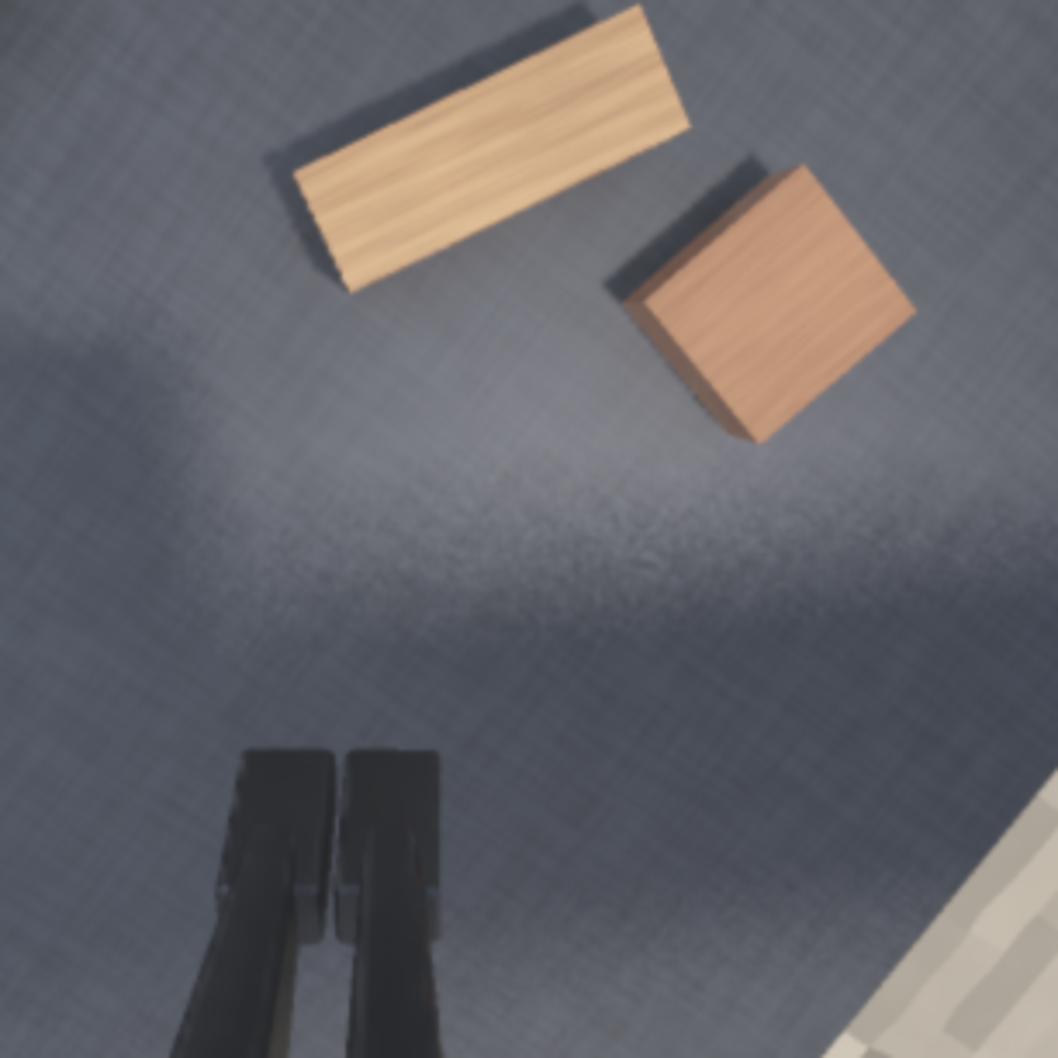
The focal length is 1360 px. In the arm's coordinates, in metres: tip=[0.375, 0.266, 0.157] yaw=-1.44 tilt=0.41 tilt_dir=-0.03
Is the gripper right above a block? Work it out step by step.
Block: at (492, 150)
Going straight down, the gripper lands at: (343, 495)
Offset right in the picture ≈ 0.034 m
Offset up in the picture ≈ 0.084 m
Picture right, in the arm's axes = (cos(yaw), sin(yaw)) = (cos(-1.44), sin(-1.44)) = (0.130, -0.991)
Picture up, in the arm's axes = (-sin(yaw), cos(yaw)) = (0.991, 0.130)
Move = offset right × picture right + offset up × picture up = 0.034 × (0.130, -0.991) + 0.084 × (0.991, 0.130) = (0.088, -0.023) m
Goal = tip + move = (0.375, 0.266) + (0.088, -0.023) = (0.463, 0.243) m
Length of the move = √(0.088² + (-0.023)²) = 0.091 m
Lined up (within 0.02 m)? 0.091 ≥ 0.02, so no
